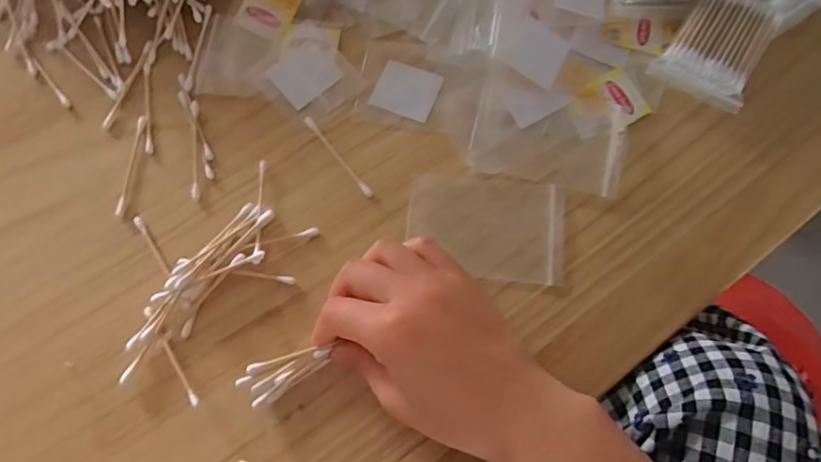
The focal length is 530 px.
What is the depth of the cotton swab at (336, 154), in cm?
34.7
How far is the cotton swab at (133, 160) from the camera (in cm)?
33.7
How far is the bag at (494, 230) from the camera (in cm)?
33.6
